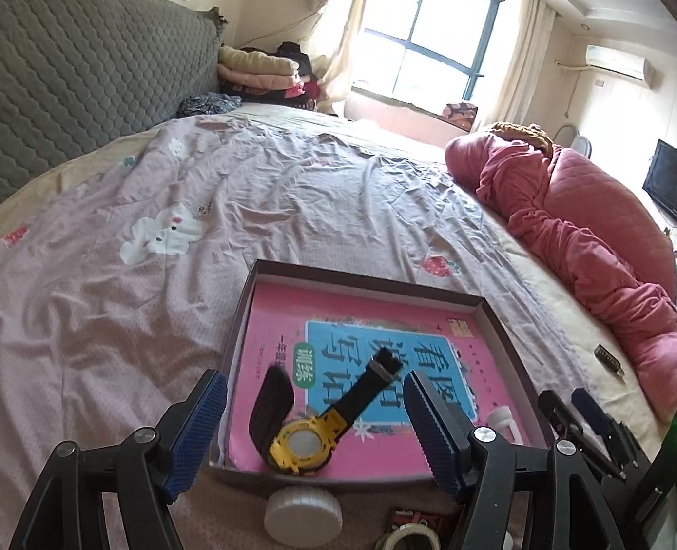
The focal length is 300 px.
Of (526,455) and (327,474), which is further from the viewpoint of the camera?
(327,474)

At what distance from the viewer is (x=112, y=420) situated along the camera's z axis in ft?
0.495

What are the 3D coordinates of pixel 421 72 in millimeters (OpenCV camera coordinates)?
(1008, -2382, 2866)

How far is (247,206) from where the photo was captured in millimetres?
471

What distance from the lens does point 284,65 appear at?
1.470 metres

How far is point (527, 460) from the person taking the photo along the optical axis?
63 mm

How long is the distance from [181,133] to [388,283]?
697mm

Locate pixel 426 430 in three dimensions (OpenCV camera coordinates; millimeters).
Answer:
(30, 51, 88)

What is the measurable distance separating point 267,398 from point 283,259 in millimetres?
304

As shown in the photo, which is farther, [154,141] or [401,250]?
[154,141]

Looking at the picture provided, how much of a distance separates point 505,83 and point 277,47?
7.126 ft

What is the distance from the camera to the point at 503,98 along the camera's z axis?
7.546 feet

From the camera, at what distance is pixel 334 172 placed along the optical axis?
69.2 centimetres

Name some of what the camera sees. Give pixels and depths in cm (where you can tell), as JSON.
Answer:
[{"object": "tape roll", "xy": [408, 548]}, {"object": "round lid", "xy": [302, 514], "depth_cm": 13.6}, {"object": "yellow watch", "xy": [302, 442], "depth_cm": 18.2}]

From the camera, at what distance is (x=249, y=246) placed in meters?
0.398

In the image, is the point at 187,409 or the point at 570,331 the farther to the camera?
the point at 570,331

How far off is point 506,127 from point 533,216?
55.9 centimetres

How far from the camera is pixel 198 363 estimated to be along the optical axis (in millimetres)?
228
